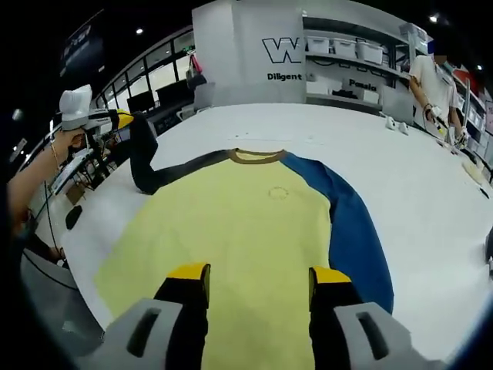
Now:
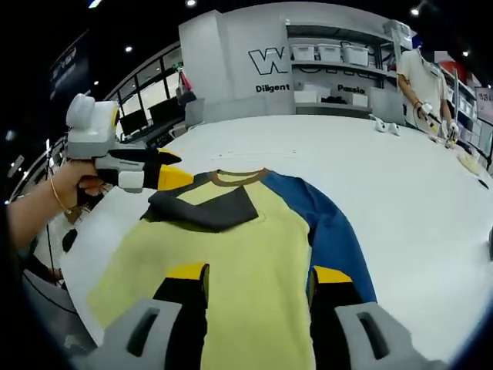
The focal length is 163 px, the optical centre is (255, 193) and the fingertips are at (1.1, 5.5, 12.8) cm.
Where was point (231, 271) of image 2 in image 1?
[252, 246]
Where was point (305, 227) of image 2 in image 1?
[326, 203]
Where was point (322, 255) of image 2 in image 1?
[341, 233]
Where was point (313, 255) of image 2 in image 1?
[333, 232]
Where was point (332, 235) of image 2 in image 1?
[349, 216]
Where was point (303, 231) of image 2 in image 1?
[324, 207]
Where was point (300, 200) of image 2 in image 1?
[320, 180]
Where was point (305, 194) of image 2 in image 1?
[324, 175]
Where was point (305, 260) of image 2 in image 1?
[327, 236]
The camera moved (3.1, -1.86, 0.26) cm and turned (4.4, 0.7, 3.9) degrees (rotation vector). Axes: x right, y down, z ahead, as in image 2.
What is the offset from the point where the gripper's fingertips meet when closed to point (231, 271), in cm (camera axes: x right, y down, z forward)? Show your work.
Same point in image 1: (252, 246)
Lens distortion: too large to triangulate
Depth ≈ 18.8 cm
Right of the camera ≈ -3.1 cm
Down from the camera ≈ 10.0 cm
Offset = (right, down, depth) - fingertips = (-3.1, 10.0, 18.8) - (1.1, 5.5, 12.8) = (-4.2, 4.5, 6.0) cm
Between the fingers? no
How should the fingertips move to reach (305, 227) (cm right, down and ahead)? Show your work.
Same point in image 1: (326, 203)
Lens distortion: too large to triangulate
Depth ≈ 20.9 cm
Right of the camera ≈ 6.7 cm
Down from the camera ≈ 4.6 cm
Offset = (right, down, depth) - fingertips = (6.7, 4.6, 20.9) - (1.1, 5.5, 12.8) = (5.6, -0.9, 8.1) cm
Between the fingers? no
